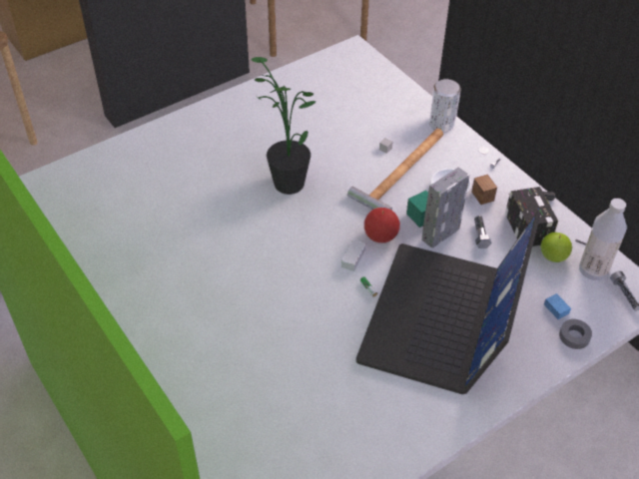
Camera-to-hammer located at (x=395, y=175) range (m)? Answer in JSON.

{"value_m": 2.11}

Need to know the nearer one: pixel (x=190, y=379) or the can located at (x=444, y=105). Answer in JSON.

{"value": "pixel (x=190, y=379)"}

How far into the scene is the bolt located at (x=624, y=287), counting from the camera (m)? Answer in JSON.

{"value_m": 1.89}

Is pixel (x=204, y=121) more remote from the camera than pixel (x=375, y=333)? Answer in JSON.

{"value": true}

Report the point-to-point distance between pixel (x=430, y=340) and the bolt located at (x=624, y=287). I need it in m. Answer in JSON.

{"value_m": 0.44}

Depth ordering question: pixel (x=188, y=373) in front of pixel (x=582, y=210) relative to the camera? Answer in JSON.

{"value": true}

